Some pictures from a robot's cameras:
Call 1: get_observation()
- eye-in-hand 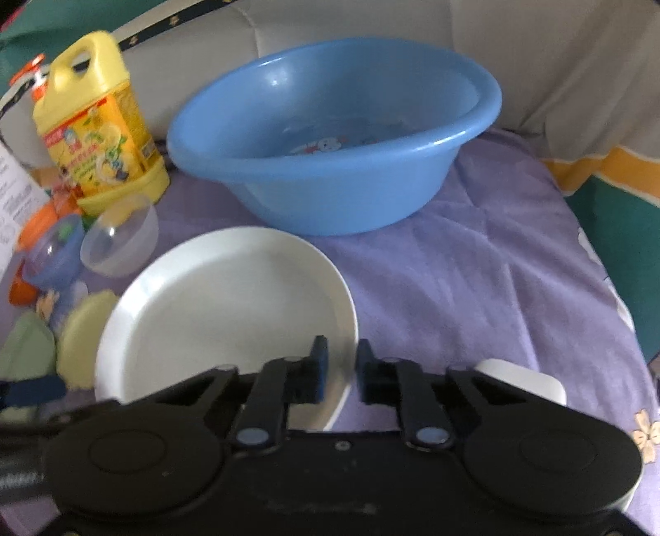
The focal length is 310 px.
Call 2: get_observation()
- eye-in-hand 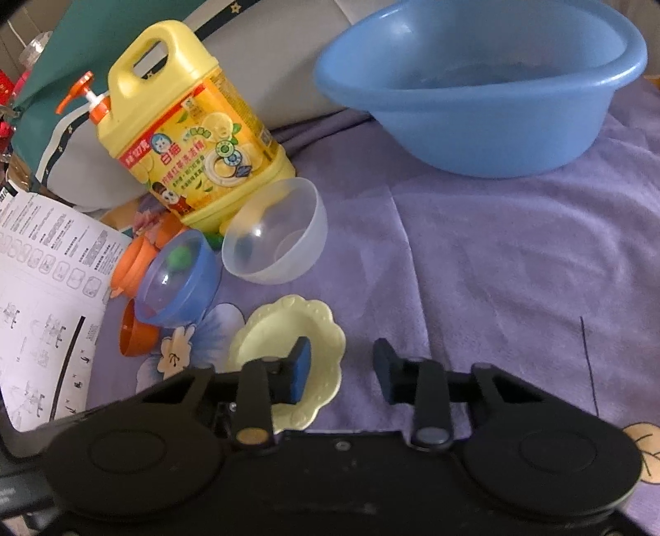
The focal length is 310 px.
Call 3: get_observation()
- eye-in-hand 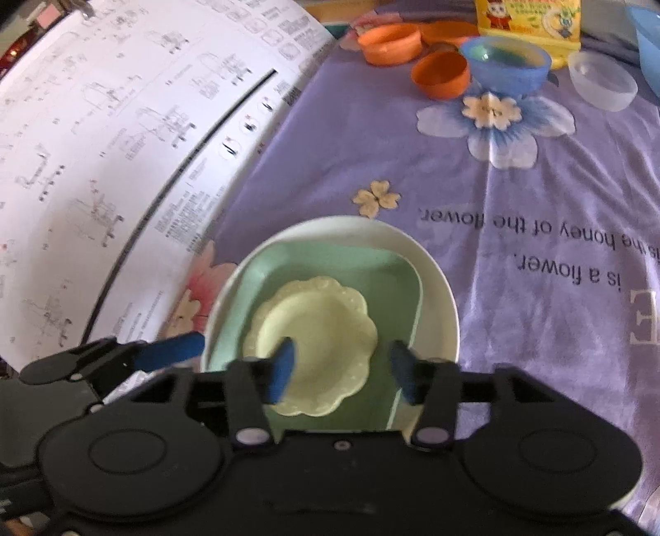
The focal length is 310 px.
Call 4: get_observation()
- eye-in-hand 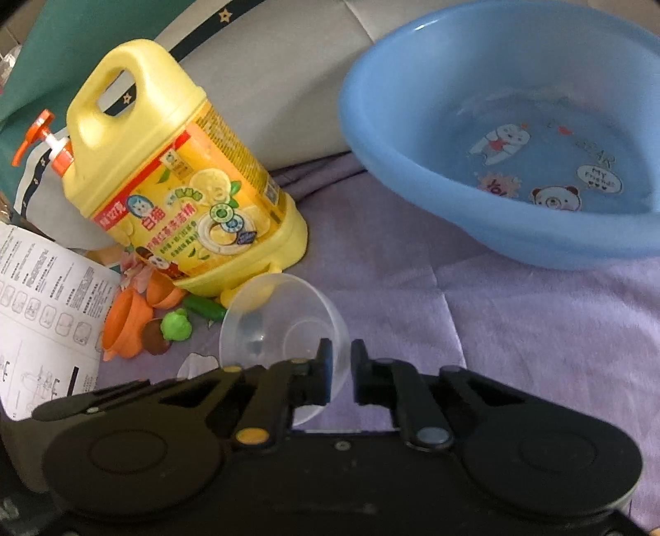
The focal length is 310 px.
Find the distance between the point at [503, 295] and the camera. 16.7 centimetres
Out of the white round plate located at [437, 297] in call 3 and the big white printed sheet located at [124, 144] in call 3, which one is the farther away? The big white printed sheet
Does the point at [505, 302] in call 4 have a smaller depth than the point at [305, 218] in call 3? Yes
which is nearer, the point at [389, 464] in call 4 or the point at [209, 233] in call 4 The point at [389, 464] in call 4
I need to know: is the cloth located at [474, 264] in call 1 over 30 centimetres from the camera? No
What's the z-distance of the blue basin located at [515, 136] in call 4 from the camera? 21.4 centimetres
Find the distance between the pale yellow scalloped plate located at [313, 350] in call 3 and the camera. 20.3 centimetres
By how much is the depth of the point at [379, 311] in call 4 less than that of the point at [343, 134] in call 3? 10.9 centimetres
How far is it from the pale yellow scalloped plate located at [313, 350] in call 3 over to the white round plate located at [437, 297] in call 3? 8.9 centimetres
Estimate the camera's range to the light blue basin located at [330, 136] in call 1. 32.8 centimetres
